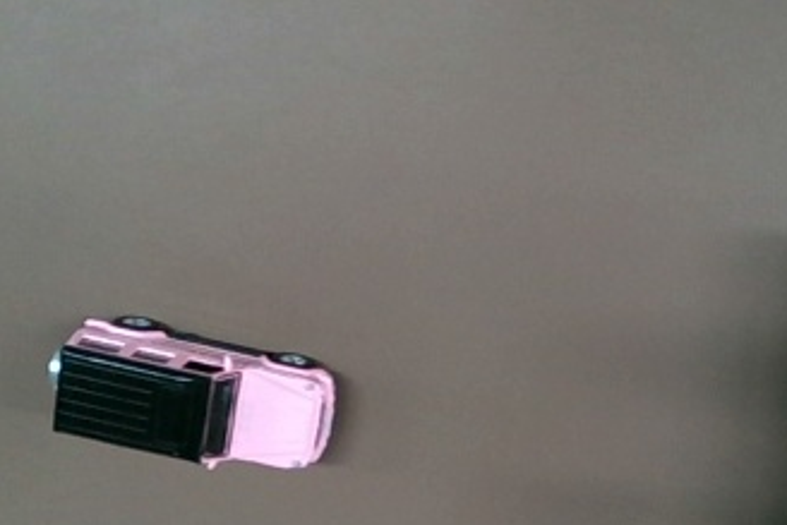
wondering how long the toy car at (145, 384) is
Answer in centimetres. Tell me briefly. Along its longest axis, the toy car at (145, 384) measures 12.5 centimetres.
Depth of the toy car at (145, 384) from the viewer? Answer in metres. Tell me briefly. The toy car at (145, 384) appears at a camera distance of 0.404 metres.
